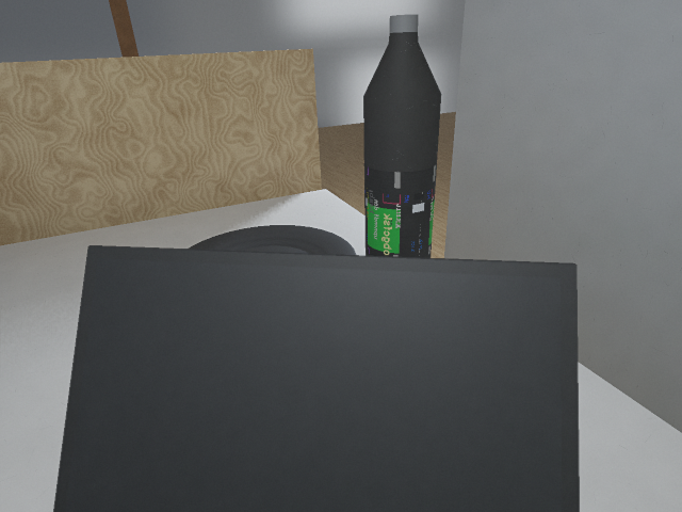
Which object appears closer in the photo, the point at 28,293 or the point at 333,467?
the point at 333,467

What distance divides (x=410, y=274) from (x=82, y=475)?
0.797 feet

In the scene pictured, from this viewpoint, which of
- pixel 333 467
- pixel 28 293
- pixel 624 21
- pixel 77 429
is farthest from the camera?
pixel 624 21

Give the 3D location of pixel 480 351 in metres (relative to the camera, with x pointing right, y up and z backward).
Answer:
(0.080, -0.055, -0.240)

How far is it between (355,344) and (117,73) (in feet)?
2.41

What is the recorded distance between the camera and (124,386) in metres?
0.27

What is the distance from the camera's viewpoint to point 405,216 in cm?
49.9

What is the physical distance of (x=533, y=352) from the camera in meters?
0.24

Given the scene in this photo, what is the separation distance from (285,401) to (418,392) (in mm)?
80

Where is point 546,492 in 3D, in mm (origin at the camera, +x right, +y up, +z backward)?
(110, -127, -226)

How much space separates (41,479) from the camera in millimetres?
319

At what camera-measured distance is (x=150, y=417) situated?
0.27m

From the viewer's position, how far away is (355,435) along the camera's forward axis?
9.64 inches

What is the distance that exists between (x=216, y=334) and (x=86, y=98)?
0.68m

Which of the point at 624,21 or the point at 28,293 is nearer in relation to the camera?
the point at 28,293

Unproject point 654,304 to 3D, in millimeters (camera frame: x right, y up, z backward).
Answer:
(510, -79, -682)

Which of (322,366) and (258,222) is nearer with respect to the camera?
(322,366)

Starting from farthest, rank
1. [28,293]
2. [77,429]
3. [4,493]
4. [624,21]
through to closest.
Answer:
[624,21] > [28,293] > [4,493] > [77,429]

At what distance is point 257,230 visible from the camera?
27.54 inches

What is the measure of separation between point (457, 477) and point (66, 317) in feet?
1.62

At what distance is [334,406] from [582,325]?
2.436ft

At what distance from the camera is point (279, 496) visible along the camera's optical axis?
247 millimetres

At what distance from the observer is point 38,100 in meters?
0.71
